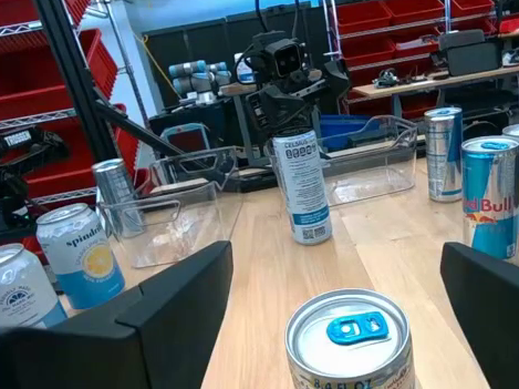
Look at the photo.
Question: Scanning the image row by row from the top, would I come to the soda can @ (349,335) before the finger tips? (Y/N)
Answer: N.

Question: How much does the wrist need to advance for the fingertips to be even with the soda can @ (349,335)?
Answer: Close to 5.4 centimetres.

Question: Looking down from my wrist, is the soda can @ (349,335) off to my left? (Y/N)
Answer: N.

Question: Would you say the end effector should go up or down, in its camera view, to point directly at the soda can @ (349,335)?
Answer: Needs to go down.

